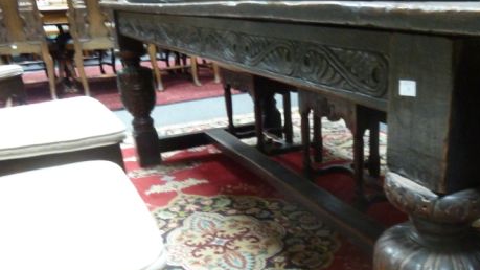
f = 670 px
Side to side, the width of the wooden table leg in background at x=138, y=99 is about 0.16 m.
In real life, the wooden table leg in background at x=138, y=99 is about 0.64 m long.
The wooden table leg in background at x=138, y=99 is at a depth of 3.31 m.
